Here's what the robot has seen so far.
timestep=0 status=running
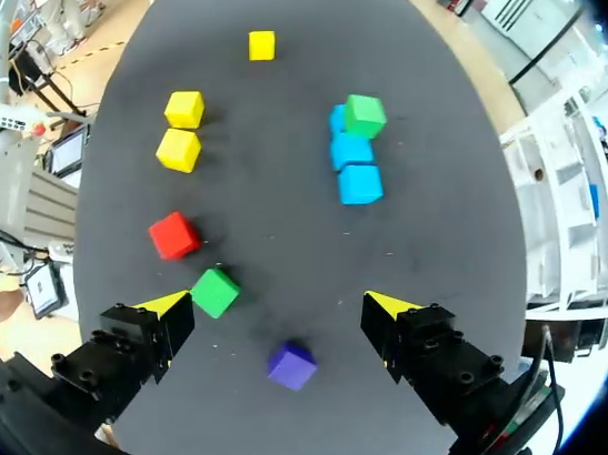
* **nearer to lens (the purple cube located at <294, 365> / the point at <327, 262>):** The purple cube located at <294, 365>
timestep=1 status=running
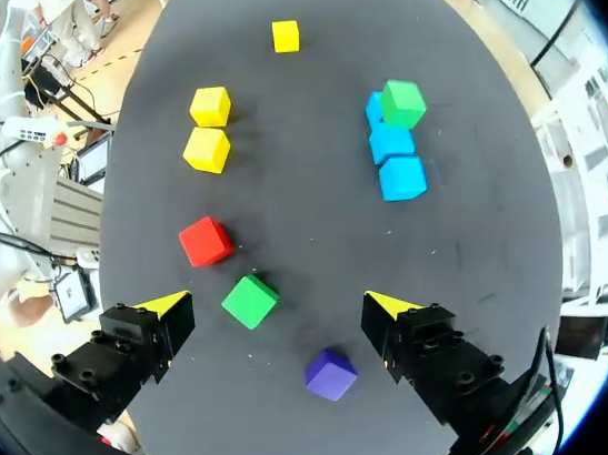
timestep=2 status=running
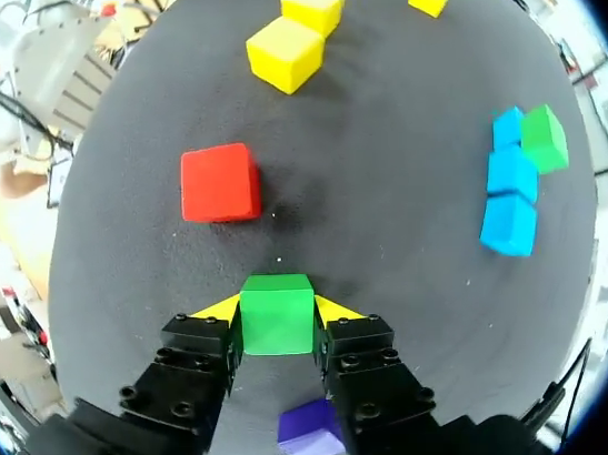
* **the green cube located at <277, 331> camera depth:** 8.7 centimetres
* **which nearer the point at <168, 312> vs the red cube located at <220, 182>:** The red cube located at <220, 182>
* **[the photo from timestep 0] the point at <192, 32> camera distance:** 24.1 centimetres
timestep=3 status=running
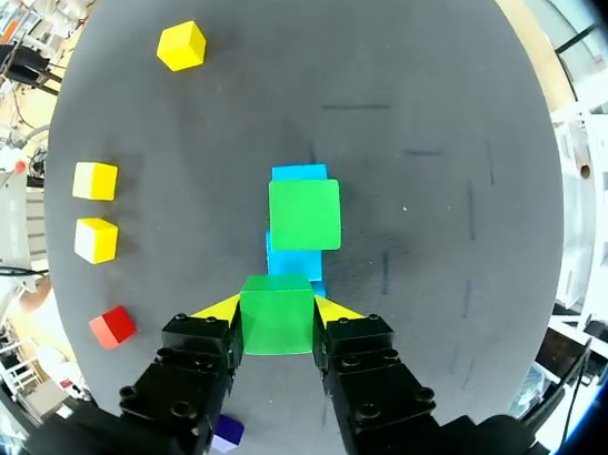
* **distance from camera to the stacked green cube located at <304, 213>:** 9.8 centimetres
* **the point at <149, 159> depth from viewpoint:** 15.3 centimetres
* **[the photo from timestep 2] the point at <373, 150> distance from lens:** 12.1 centimetres
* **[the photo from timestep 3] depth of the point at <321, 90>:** 14.9 centimetres
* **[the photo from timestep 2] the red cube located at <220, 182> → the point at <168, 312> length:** 8.8 centimetres
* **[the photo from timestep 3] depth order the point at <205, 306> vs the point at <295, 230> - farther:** The point at <205, 306>
